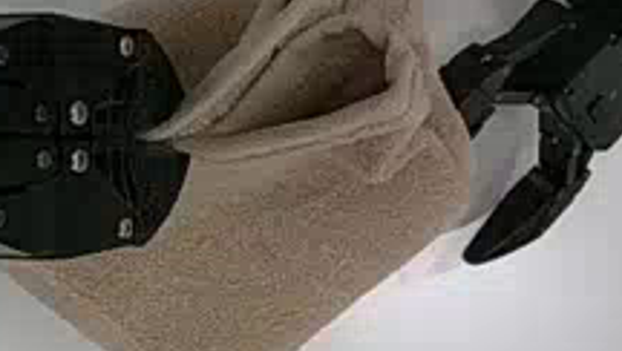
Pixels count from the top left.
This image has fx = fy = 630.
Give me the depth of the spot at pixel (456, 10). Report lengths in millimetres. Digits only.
353
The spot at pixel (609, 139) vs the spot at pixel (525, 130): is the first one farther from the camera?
no
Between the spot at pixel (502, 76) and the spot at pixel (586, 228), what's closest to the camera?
spot at pixel (502, 76)
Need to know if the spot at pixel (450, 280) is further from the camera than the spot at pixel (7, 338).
yes
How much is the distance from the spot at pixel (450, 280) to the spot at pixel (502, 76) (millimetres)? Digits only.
152
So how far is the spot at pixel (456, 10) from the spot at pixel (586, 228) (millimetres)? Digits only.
218
